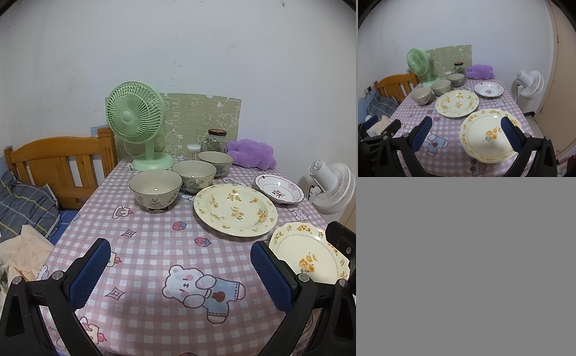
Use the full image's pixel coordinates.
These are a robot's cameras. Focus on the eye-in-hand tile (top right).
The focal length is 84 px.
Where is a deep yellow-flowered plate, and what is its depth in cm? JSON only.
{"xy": [457, 103], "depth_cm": 42.1}
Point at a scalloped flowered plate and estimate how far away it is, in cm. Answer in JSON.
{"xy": [490, 134], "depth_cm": 25.9}
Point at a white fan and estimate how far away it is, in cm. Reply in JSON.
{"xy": [529, 83], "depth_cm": 56.2}
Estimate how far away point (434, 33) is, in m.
0.545
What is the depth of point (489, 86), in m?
0.536
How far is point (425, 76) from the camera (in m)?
0.759
